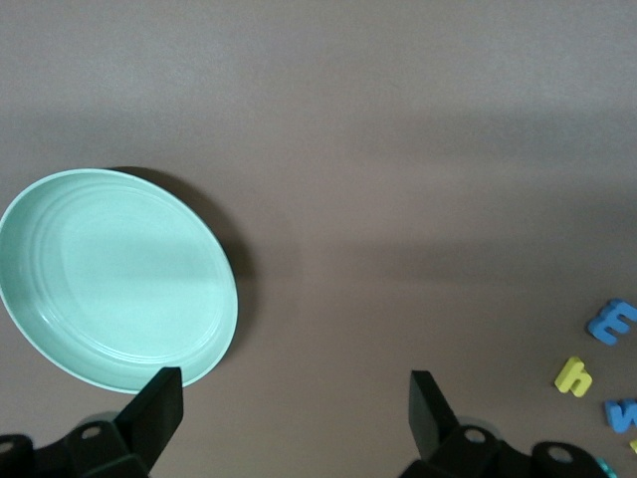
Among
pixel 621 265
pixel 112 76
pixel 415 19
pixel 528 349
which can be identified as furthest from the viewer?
pixel 528 349

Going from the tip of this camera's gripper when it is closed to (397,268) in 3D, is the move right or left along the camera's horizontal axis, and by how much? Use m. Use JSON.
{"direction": "right", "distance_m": 0.072}

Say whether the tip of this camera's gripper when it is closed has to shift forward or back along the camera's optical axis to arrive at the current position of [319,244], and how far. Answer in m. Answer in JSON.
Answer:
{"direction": "forward", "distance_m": 0.147}

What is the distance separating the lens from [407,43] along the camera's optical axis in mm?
259

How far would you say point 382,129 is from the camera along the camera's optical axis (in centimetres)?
27.9

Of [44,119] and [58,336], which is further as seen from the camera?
[58,336]

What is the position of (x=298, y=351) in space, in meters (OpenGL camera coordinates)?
(-0.021, -0.097, -0.347)

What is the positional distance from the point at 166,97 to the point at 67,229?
14.1 cm

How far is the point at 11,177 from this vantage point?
309 millimetres

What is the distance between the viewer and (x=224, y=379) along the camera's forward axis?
1.193 ft

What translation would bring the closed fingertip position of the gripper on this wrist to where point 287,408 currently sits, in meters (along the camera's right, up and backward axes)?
(-0.023, -0.097, -0.207)

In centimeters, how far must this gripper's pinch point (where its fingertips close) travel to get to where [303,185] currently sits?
16.9

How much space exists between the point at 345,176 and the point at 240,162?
0.081m

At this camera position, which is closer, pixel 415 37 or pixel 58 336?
pixel 415 37

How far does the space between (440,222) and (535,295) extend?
0.104 meters

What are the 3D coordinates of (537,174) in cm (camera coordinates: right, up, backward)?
(16.0, 5.1, -28.3)

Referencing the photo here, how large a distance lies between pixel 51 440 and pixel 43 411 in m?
0.039

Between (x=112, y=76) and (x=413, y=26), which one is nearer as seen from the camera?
(x=413, y=26)

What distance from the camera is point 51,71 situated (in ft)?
0.914

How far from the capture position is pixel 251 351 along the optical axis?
350 mm

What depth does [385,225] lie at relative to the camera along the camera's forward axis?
30.3cm

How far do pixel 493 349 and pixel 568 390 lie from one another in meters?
0.086

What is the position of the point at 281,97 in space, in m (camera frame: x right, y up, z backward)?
(-0.029, 0.105, -0.275)

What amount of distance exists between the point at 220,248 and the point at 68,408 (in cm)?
26.9

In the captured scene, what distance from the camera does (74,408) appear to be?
0.389m

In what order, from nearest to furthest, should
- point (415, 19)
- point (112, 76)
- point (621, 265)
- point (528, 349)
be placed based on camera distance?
point (415, 19), point (112, 76), point (621, 265), point (528, 349)

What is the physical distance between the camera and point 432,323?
33.0 centimetres
